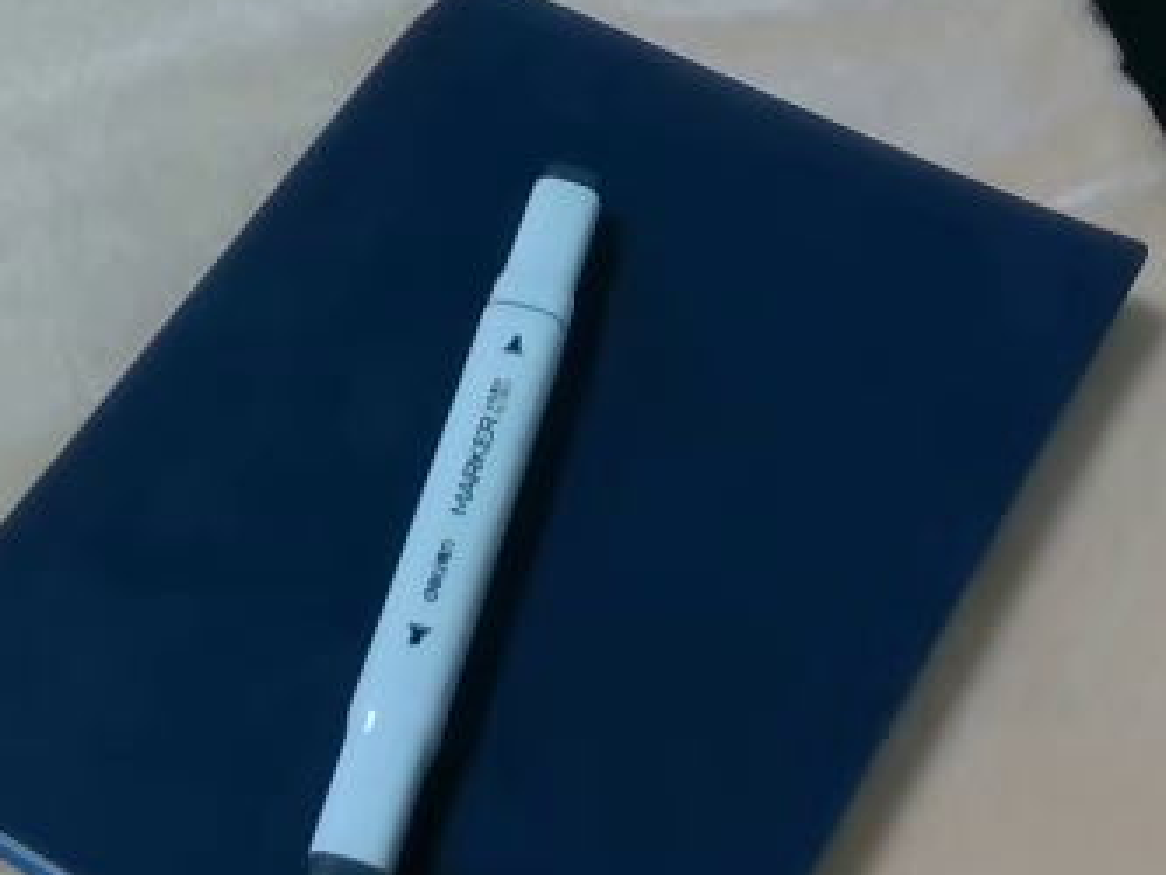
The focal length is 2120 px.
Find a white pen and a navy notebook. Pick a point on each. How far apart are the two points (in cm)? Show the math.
White pen: pixel (442, 579), depth ≈ 35.7 cm
Navy notebook: pixel (831, 337), depth ≈ 39.8 cm
Difference in the image plane ≈ 8.6 cm
Depth difference = 39.8 − 35.7 = 4.1 cm
Straight-line distance = √(difference in the image plane² + depth difference²) = √(8.6² + 4.1²) = 9.5 cm
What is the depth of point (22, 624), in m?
0.369
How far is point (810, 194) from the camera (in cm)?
41.4
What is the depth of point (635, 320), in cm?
40.0
